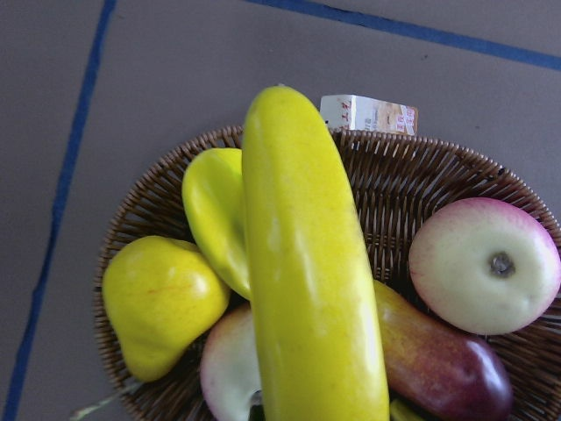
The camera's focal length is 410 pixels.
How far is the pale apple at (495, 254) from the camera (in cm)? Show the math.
Real size ≈ 7.8 cm
Edges: (436, 314), (533, 217)
Apparent size = sqrt((533 - 436)^2 + (314 - 217)^2) = 137 px
Distance = focal length * real size / apparent size = 410 * 7.8 / 137 = 23.3 cm
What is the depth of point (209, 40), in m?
0.31
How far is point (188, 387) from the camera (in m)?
0.28
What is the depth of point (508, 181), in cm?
25.8
